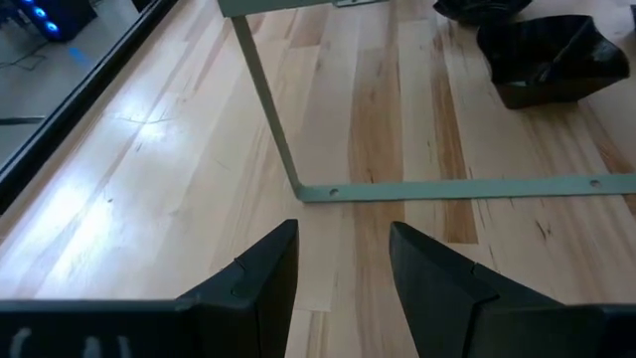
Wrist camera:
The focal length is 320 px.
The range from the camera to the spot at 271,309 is 66 millimeters.
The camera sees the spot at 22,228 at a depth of 290 millimeters.
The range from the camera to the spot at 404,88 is 304 millimeters.
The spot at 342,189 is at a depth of 247 millimeters.
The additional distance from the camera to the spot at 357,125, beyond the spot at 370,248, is 71 millimeters.
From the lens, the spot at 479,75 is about 296 millimeters away.
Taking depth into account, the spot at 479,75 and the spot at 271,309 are 305 millimeters apart.
